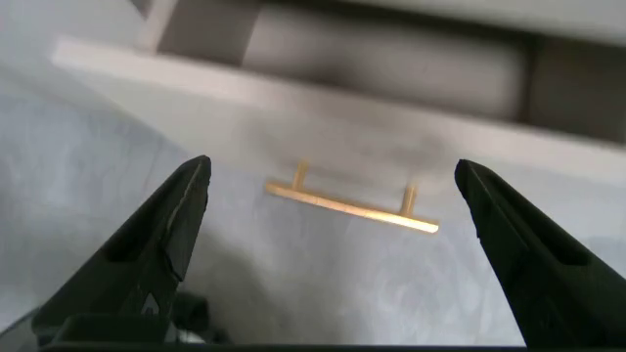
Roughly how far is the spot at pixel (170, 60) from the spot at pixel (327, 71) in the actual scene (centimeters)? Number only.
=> 23.3
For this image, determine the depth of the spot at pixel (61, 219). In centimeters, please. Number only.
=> 78.7
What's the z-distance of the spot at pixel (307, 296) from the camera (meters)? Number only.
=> 0.682
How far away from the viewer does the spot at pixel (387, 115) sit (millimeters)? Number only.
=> 189
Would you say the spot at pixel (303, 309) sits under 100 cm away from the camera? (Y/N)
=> Y
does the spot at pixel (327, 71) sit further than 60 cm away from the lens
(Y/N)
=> N
